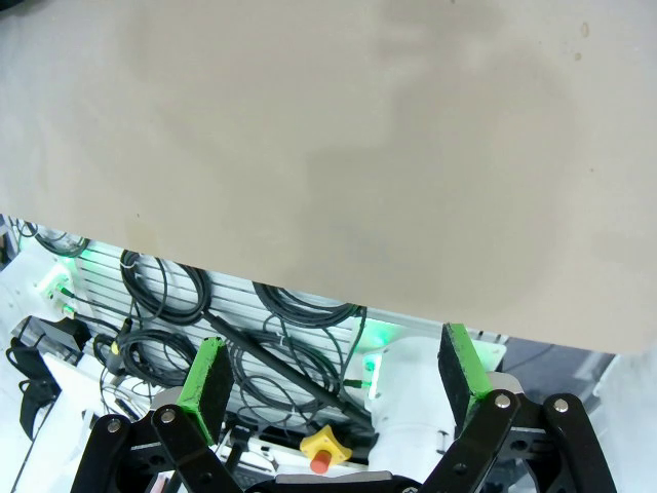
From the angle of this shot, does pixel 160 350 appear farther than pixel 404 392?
Yes

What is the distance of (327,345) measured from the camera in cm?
61.4

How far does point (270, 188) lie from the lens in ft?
1.023

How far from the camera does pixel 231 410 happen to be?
773mm

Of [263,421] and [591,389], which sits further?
[591,389]

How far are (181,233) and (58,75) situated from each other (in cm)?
23.2

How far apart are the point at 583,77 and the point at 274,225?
285mm

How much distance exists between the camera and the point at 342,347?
608mm

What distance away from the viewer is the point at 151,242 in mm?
382

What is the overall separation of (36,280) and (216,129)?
62.2 cm

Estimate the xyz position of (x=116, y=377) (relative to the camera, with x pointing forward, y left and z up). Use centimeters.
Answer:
(82.9, 56.0, -31.8)

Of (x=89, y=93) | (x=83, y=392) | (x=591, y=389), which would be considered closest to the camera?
(x=89, y=93)

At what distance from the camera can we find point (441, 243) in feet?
0.997

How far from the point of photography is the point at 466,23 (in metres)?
0.207

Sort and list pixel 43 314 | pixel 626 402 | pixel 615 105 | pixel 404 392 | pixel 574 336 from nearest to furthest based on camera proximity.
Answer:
pixel 615 105
pixel 574 336
pixel 404 392
pixel 43 314
pixel 626 402

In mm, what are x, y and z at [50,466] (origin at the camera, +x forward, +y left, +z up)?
(1671, 1861, -1404)

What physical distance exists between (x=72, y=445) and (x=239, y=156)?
103.05 inches

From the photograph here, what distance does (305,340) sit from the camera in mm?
618

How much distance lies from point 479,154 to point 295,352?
0.483m

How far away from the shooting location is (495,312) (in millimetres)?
328

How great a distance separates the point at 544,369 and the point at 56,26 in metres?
1.955

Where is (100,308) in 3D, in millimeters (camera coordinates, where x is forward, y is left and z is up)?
(725, 519, -119)

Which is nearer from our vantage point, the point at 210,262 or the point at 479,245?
the point at 479,245
